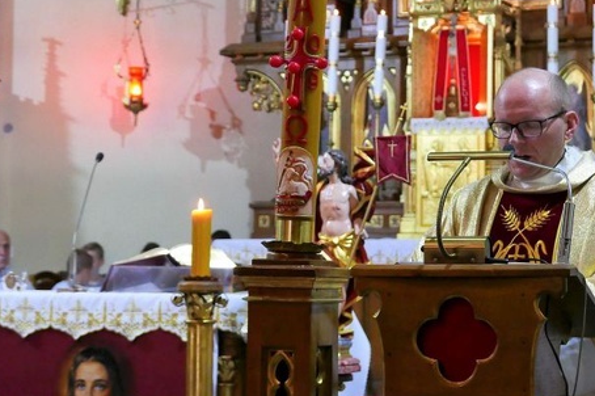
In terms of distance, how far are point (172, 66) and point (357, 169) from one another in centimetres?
486

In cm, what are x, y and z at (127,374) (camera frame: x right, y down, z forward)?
(-74, 77, 585)

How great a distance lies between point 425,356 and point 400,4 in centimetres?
880

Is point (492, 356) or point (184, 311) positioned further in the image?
point (184, 311)

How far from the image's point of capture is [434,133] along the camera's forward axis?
10.5m

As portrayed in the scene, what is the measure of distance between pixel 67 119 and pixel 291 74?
31.8 feet

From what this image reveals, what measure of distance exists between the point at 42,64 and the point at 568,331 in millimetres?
10467

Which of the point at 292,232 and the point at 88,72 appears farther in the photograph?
the point at 88,72

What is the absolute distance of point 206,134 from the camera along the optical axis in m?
13.4

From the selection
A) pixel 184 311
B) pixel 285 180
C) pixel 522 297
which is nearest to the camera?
pixel 522 297

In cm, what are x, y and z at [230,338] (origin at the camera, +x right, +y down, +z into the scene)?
(-28, 58, 548)

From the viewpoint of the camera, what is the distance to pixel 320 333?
3728 mm

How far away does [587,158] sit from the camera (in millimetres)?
4108

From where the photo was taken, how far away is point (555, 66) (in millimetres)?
10237

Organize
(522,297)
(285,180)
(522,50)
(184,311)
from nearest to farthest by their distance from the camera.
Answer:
(522,297) < (285,180) < (184,311) < (522,50)

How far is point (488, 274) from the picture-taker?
10.2 ft

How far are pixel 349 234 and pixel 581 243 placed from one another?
404cm

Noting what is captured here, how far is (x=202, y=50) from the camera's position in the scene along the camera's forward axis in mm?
13471

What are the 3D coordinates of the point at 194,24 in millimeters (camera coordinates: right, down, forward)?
(-1054, -1780, 13497)

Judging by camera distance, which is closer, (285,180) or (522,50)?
(285,180)

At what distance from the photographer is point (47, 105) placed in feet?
43.1

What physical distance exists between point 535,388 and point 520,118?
0.96 m

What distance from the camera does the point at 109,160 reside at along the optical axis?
13.3 meters
